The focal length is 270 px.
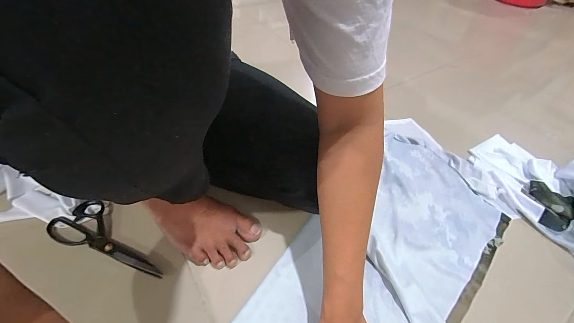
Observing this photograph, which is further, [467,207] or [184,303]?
[467,207]

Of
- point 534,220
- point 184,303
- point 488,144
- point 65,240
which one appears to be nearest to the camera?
point 184,303

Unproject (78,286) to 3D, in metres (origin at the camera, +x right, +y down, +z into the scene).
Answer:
(-0.336, 0.200, 0.435)

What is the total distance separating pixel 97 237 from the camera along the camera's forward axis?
17.65 inches

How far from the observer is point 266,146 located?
0.46 metres

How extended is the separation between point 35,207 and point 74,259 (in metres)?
0.12

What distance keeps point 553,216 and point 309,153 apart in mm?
505

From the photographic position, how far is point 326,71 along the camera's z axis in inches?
11.38

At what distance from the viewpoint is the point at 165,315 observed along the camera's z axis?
38.7 centimetres

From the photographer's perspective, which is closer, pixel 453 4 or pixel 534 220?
pixel 534 220

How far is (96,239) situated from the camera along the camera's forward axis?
445 mm

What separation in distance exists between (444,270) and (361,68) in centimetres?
37.3

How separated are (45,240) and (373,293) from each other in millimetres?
554

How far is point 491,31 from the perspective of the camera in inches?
63.36

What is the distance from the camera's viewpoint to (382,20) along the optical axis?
0.28 metres

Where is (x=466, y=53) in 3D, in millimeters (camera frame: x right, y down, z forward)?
(1140, -686, 1725)

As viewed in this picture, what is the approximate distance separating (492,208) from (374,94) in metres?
0.43

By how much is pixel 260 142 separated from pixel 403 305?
0.34m

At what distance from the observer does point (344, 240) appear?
1.139ft

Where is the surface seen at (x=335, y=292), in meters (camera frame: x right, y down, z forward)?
(0.062, 0.167, 0.345)

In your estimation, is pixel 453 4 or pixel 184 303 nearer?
pixel 184 303

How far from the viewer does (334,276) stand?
0.35 meters

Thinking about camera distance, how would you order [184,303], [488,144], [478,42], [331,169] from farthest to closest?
1. [478,42]
2. [488,144]
3. [184,303]
4. [331,169]
